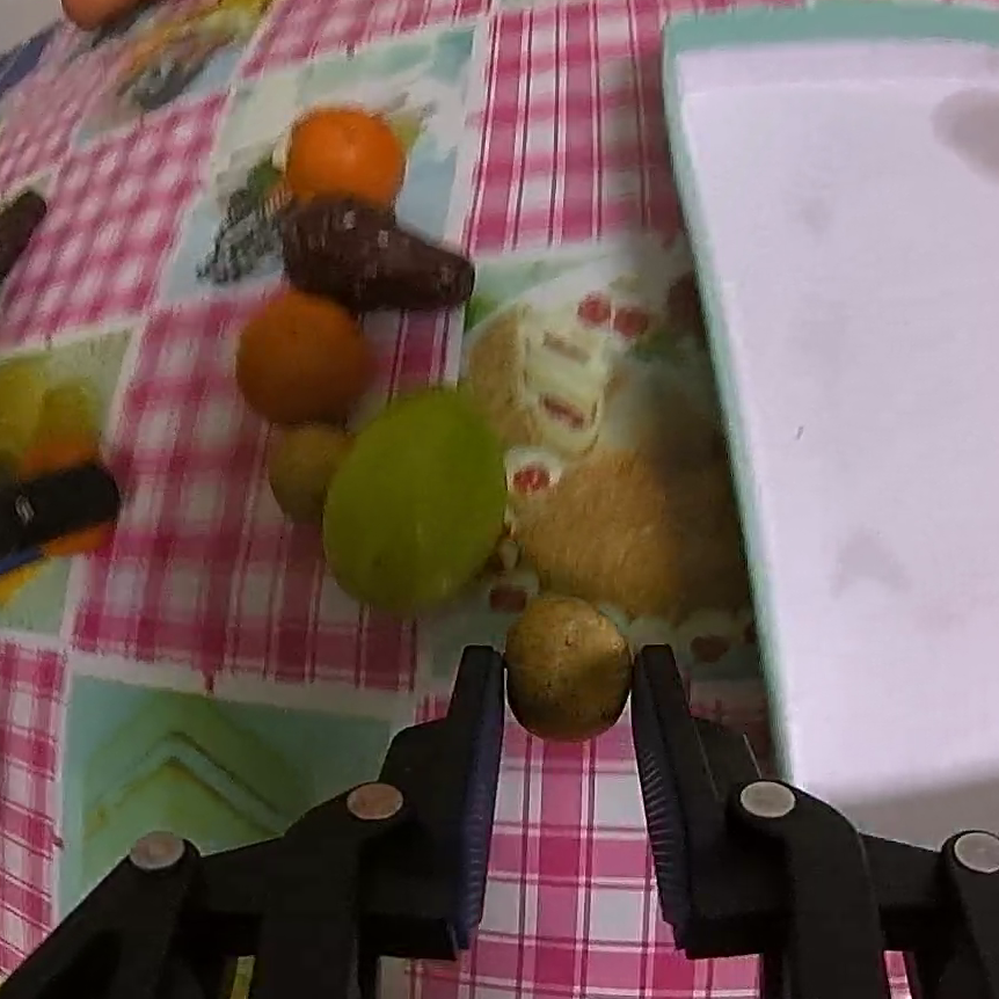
When the wrist drifts right in the image from above the orange located at 301,361, is it going away from or toward the small brownish-yellow round fruit located at 564,653?
a) toward
b) away from
a
The arm nudges the small brownish-yellow round fruit located at 564,653 directly toward the orange located at 301,361. In which image direction does the small brownish-yellow round fruit located at 564,653 move, left or right?
a) left
b) right
a
Using a camera frame where z increases straight out from the lens, is the z value of the orange located at 301,361 larger than that of the small brownish-yellow round fruit located at 564,653?
a) no
b) yes
b
In a depth visualization where nearer surfaces are drawn brighter, which would appear brighter, the orange located at 301,361 or the small brownish-yellow round fruit located at 564,653?
a) the small brownish-yellow round fruit
b) the orange
a
